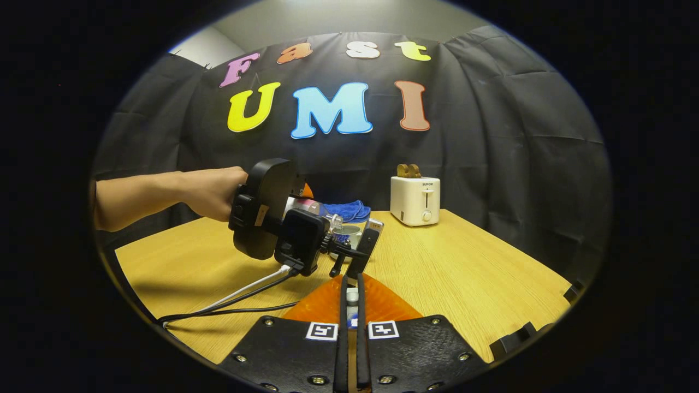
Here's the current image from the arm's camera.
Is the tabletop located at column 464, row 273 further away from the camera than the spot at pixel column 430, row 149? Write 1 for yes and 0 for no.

0

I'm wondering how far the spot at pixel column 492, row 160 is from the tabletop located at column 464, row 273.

65.4 centimetres.

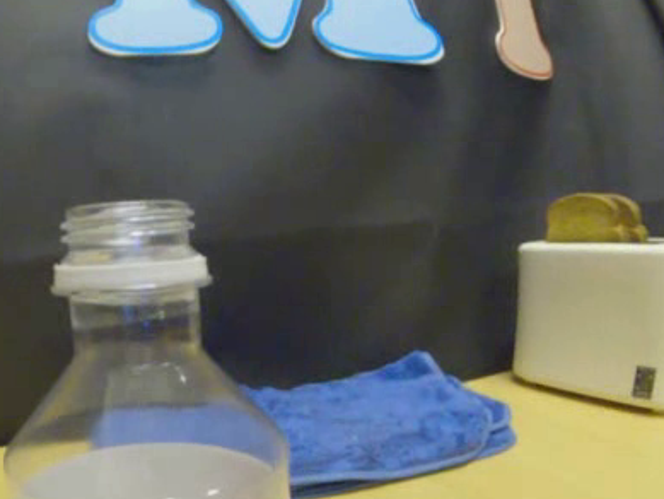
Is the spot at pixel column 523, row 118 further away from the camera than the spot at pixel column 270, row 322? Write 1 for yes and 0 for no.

1

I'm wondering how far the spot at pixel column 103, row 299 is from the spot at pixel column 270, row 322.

41.3 centimetres.

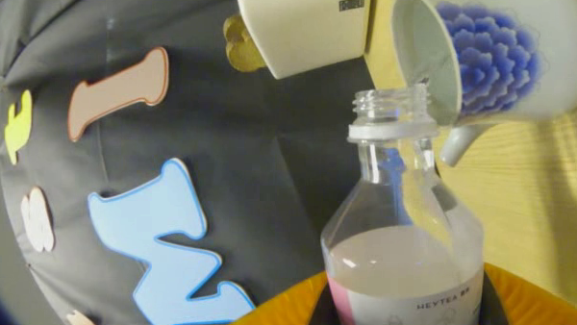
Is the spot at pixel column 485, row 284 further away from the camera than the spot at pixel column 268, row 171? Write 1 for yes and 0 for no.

0

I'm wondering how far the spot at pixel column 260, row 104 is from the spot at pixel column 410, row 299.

52.7 centimetres.

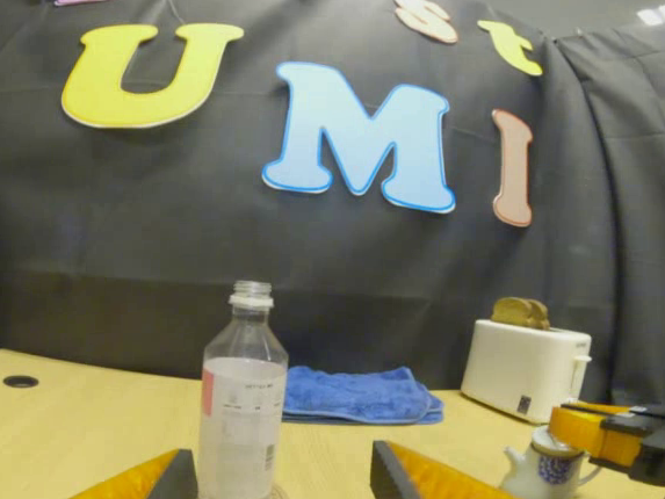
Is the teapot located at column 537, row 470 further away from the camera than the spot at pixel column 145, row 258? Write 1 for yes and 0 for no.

0

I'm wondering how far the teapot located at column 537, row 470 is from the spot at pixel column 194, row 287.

56.9 centimetres.

